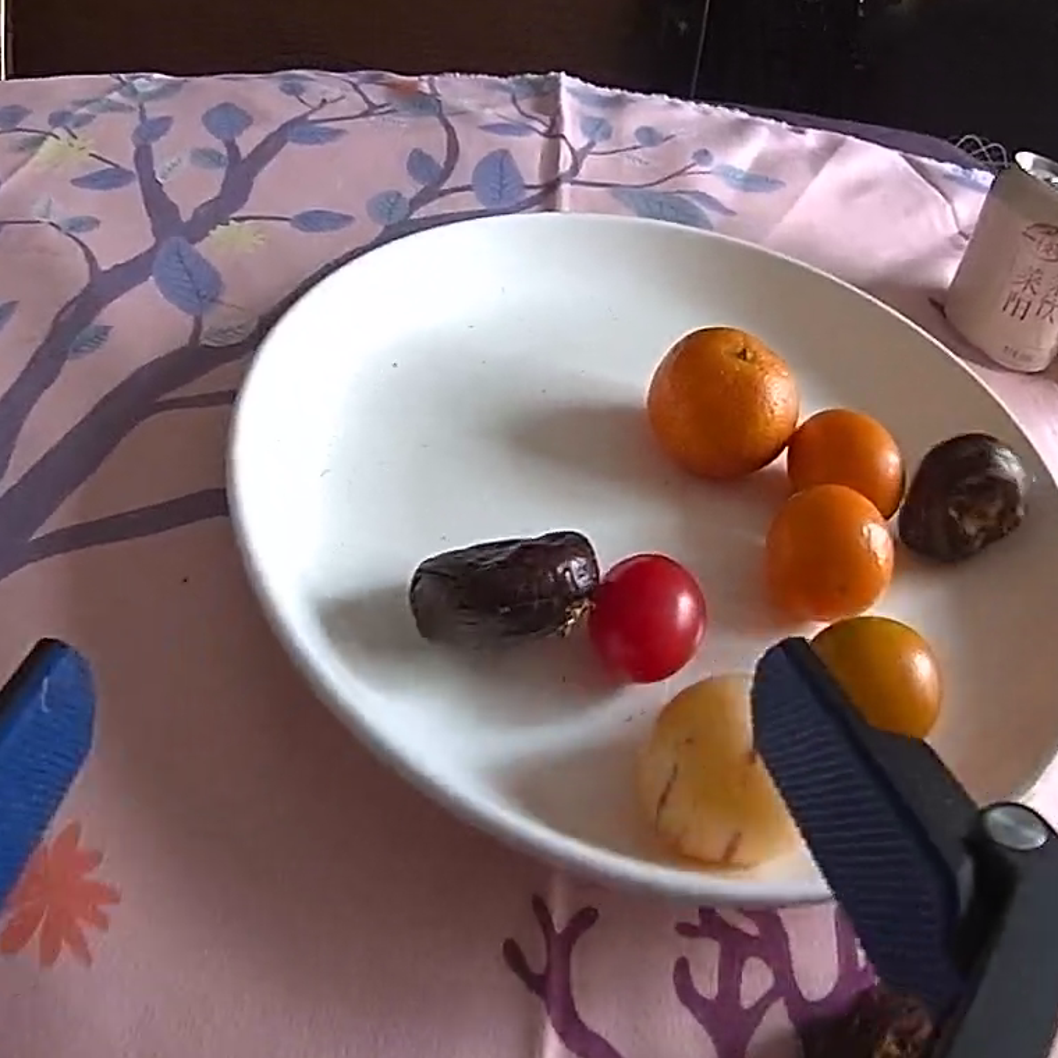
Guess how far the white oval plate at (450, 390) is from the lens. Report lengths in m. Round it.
0.27 metres
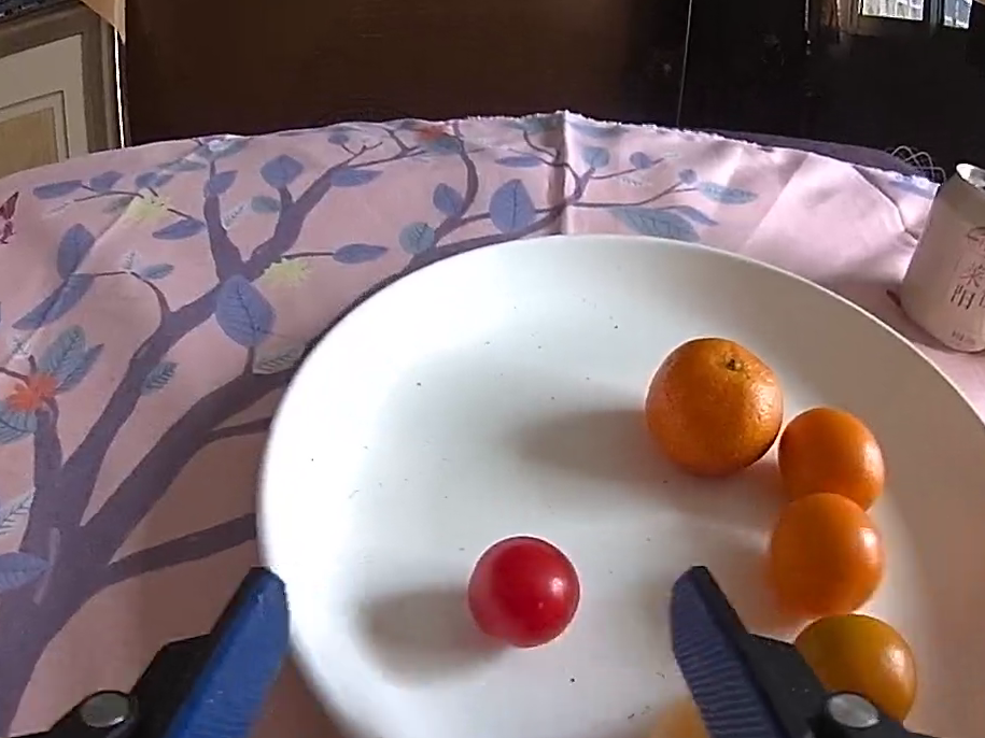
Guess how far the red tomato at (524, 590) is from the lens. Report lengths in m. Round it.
0.16 metres
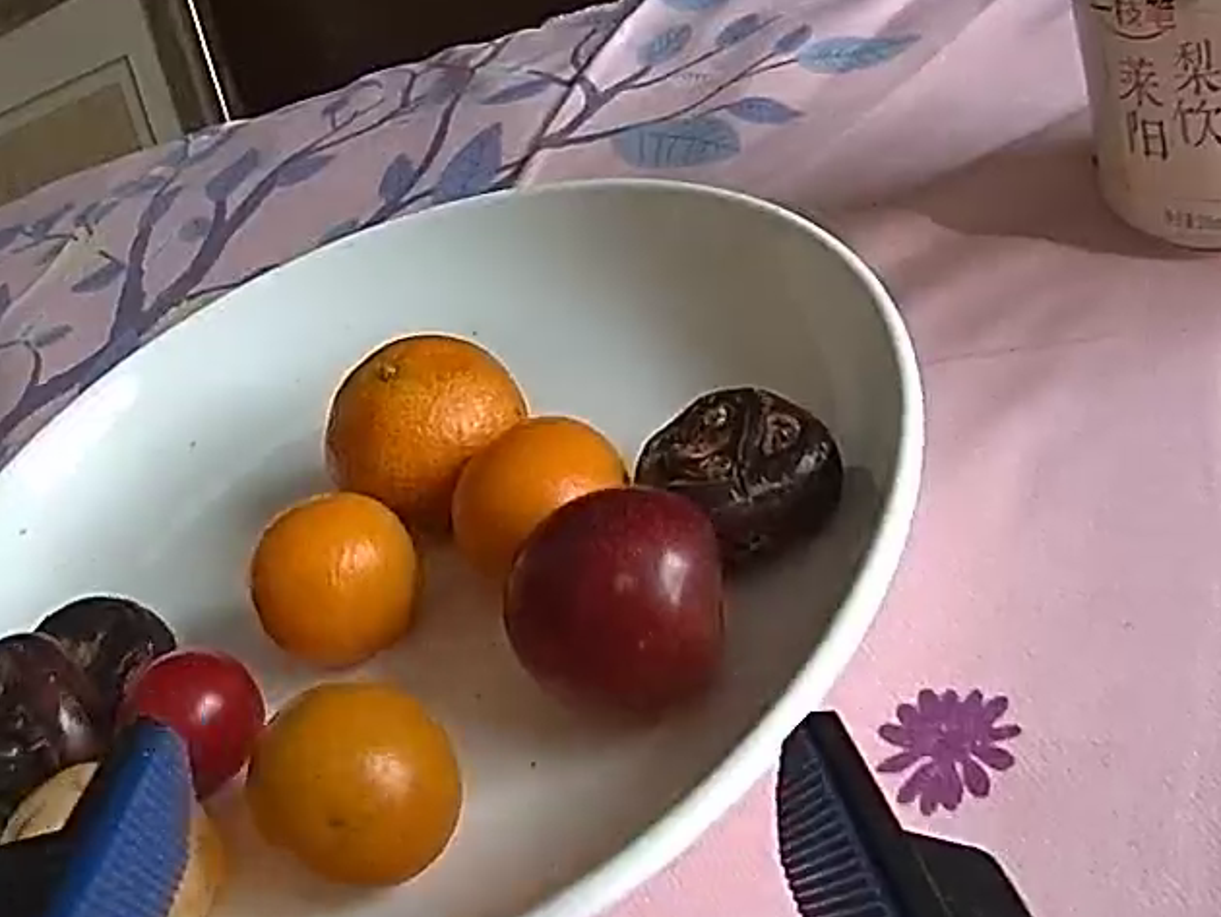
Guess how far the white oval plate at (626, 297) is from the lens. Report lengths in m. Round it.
0.31 metres
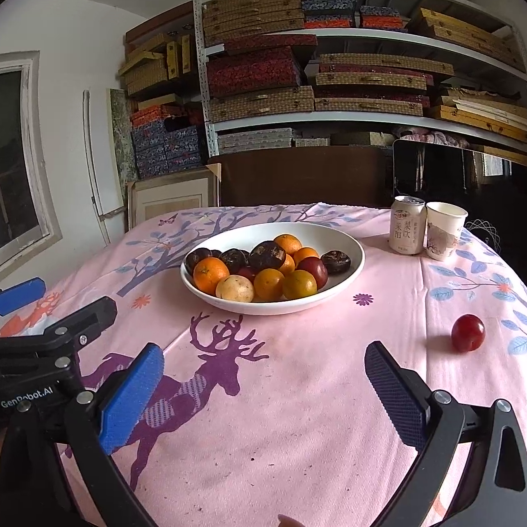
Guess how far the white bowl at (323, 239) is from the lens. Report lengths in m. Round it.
0.41 metres
